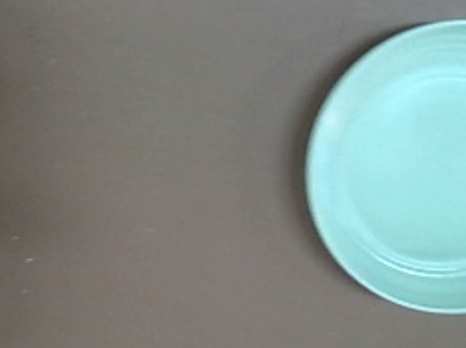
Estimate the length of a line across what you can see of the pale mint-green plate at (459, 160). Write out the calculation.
Real size ≈ 19.9 cm
Opposite edges: (460, 20), (460, 311)
Apparent size = 311 - 20 = 291 px
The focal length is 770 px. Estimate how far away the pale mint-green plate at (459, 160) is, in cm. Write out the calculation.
Distance from the camera = focal length * real size / apparent size = 770 * 19.9 / 291 = 52.7 cm
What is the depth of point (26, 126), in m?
0.535
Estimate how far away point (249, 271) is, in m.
0.544
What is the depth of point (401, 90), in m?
0.514
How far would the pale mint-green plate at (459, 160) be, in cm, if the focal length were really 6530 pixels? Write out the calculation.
Distance from the camera = focal length * real size / apparent size = 6530 * 19.9 / 291 = 446.6 cm
